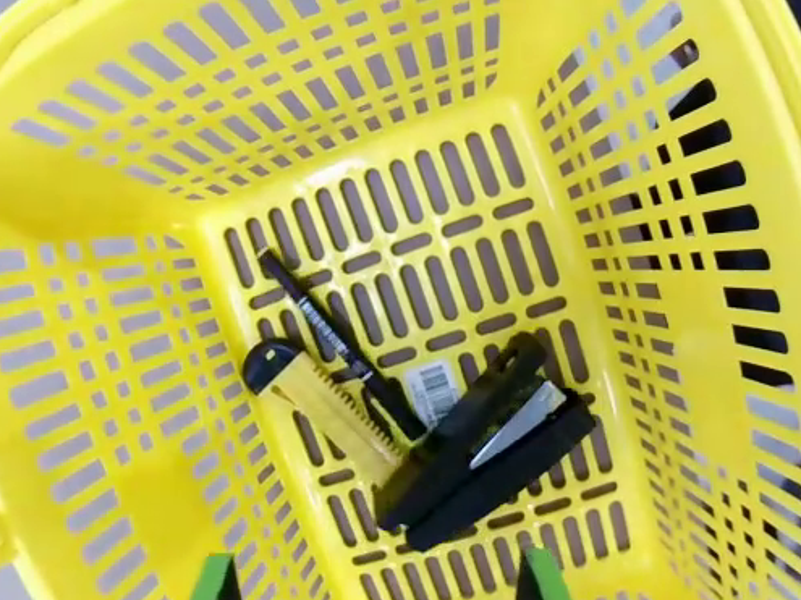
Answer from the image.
Taking the black stapler seen at <512, 427> as the starting point, is the yellow basket seen at <606, 172> up or down in the frame?
up

Is the black stapler seen at <512, 427> too wide for gripper fingers that max out at 10cm?
no

To place the yellow basket seen at <606, 172> at the horizontal centre of the image, should we move it left or right?
left

